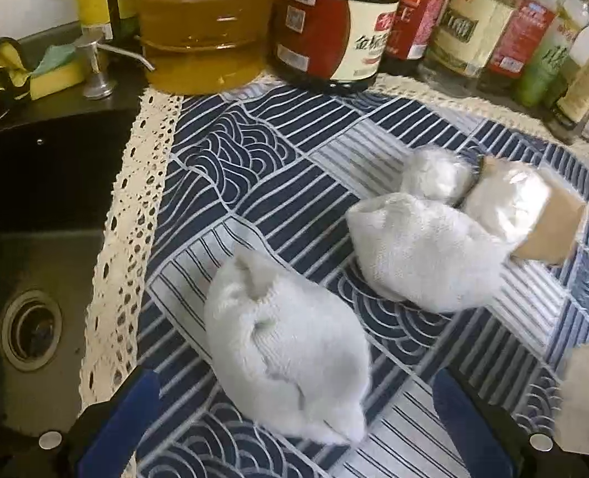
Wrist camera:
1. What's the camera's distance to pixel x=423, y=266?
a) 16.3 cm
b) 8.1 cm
a
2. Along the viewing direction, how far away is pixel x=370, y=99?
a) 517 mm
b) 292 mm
b
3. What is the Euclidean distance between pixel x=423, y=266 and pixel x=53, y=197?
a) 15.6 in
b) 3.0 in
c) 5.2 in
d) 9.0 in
a
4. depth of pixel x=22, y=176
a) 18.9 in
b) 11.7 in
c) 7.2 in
b
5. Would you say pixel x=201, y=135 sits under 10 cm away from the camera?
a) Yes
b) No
b
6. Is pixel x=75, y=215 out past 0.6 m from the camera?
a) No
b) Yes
a
